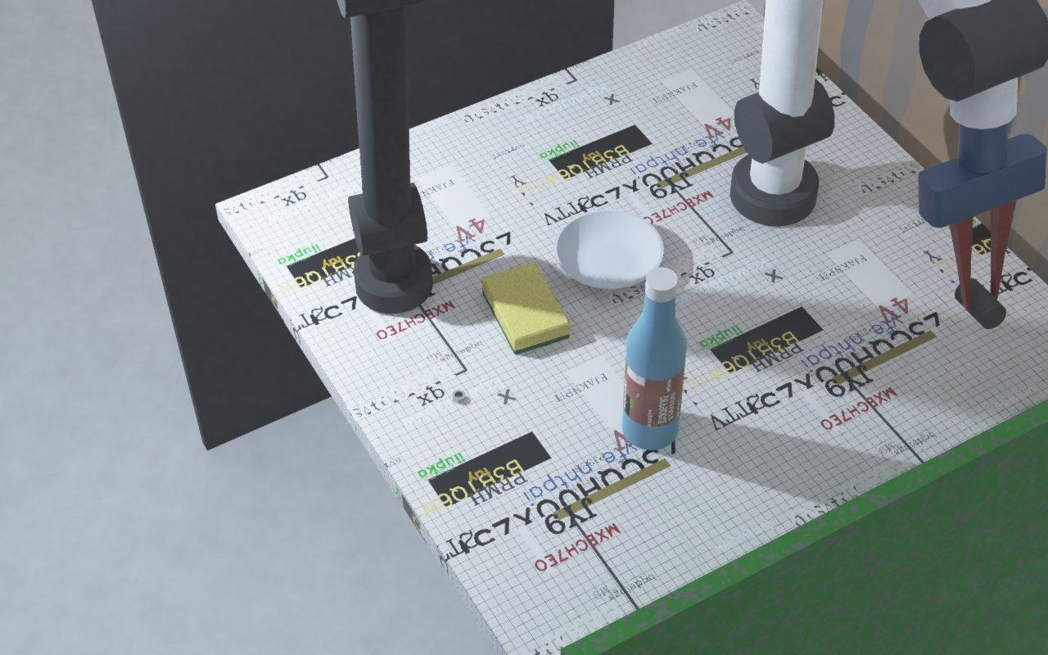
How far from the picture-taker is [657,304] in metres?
1.616

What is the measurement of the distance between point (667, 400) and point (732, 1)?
2.090 m

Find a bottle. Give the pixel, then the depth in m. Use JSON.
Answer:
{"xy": [655, 367], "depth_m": 1.661}

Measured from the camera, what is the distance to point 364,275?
6.174 feet

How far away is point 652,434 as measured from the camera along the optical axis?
68.61 inches

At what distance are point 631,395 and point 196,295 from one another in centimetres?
107.0

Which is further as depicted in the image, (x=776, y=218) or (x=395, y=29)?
(x=776, y=218)

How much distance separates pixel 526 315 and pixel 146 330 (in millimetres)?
1355

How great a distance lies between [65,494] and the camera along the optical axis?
2.791 meters

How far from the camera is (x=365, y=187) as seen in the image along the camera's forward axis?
1.760m

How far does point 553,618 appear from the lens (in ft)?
5.354

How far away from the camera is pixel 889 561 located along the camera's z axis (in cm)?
157.7

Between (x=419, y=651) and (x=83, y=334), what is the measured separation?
35.41 inches

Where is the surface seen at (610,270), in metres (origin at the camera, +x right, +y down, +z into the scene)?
(0.098, -0.065, 1.926)

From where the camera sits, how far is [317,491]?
2791mm

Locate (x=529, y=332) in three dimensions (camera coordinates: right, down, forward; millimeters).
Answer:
(6, 6, 1836)

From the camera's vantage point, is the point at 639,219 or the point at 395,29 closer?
the point at 395,29

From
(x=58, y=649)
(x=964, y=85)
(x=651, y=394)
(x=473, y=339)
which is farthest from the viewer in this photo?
(x=58, y=649)

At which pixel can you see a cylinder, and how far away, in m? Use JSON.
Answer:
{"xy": [983, 305], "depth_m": 1.671}
